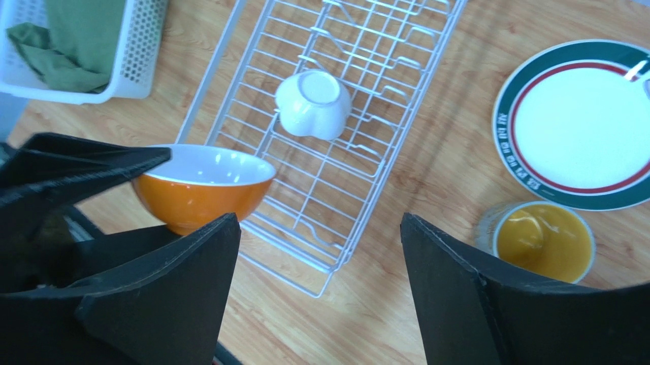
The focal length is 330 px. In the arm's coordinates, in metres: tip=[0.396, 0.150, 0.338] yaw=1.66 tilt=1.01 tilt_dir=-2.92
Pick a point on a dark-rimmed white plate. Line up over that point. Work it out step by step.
Dark-rimmed white plate: at (580, 121)
Going straight down, the gripper lands at: (369, 218)
Error right in the image ≈ 0.258 m
Error up in the image ≈ 0.115 m
Image right, in the arm's axes = (cos(yaw), sin(yaw)) = (cos(1.66), sin(1.66)) = (-0.089, 0.996)
Image up, in the arm's axes = (-sin(yaw), cos(yaw)) = (-0.996, -0.089)
Move = error right × image right + error up × image up = 0.258 × (-0.089, 0.996) + 0.115 × (-0.996, -0.089) = (-0.138, 0.247) m
Target = tip + move = (0.396, 0.150) + (-0.138, 0.247) = (0.258, 0.397) m
Distance to move = √((-0.138)² + 0.247²) = 0.283 m
Lined up before the move (within 0.02 m)? 0.283 ≥ 0.02, so no
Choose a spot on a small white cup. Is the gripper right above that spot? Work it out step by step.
Small white cup: at (313, 103)
Going straight down, the gripper lands at: (369, 218)
Error right in the image ≈ -0.052 m
Error up in the image ≈ 0.132 m
Image right, in the arm's axes = (cos(yaw), sin(yaw)) = (cos(1.66), sin(1.66)) = (-0.089, 0.996)
Image up, in the arm's axes = (-sin(yaw), cos(yaw)) = (-0.996, -0.089)
Move = error right × image right + error up × image up = -0.052 × (-0.089, 0.996) + 0.132 × (-0.996, -0.089) = (-0.127, -0.064) m
Target = tip + move = (0.396, 0.150) + (-0.127, -0.064) = (0.269, 0.086) m
Distance to move = √((-0.127)² + (-0.064)²) = 0.142 m
Lined up (within 0.02 m)? 0.142 ≥ 0.02, so no
